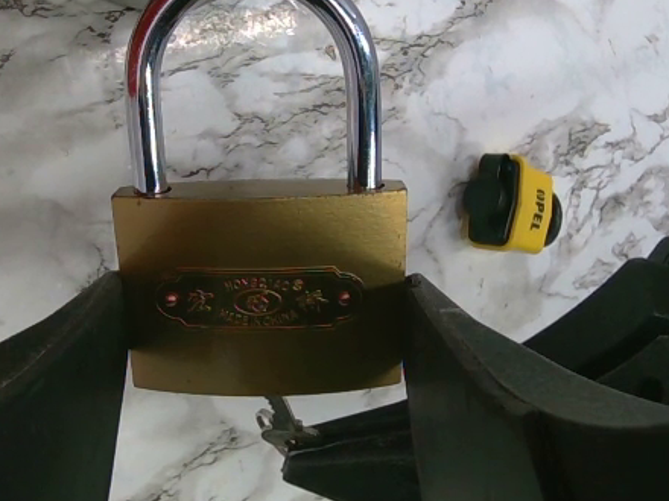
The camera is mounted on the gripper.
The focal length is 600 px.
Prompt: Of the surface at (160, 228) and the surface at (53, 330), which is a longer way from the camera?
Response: The surface at (160, 228).

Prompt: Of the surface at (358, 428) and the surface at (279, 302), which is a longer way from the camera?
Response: The surface at (358, 428).

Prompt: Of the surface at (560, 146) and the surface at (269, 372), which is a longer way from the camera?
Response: The surface at (560, 146).

